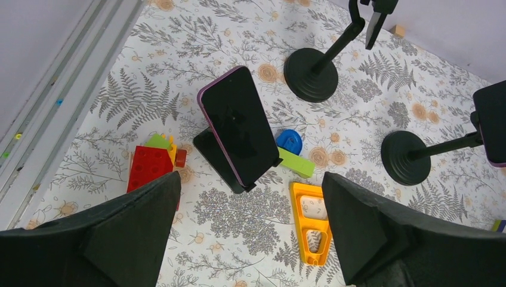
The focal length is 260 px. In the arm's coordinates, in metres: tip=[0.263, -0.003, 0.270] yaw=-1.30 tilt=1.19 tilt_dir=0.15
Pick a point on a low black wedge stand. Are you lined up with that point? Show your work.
Low black wedge stand: at (210, 156)
Spot straight below the gripper: (203, 207)
Error right in the picture ≈ 0.005 m
Error up in the picture ≈ 0.077 m
Picture right, in the arm's axes = (cos(yaw), sin(yaw)) = (cos(-1.30), sin(-1.30)) = (0.267, -0.964)
Picture up, in the arm's axes = (-sin(yaw), cos(yaw)) = (0.964, 0.267)
Move = error right × picture right + error up × picture up = 0.005 × (0.267, -0.964) + 0.077 × (0.964, 0.267) = (0.076, 0.016) m
Goal = tip + move = (0.263, -0.003) + (0.076, 0.016) = (0.339, 0.013) m
Length of the move = √(0.076² + 0.016²) = 0.078 m
Lined up (within 0.02 m)? 0.078 ≥ 0.02, so no
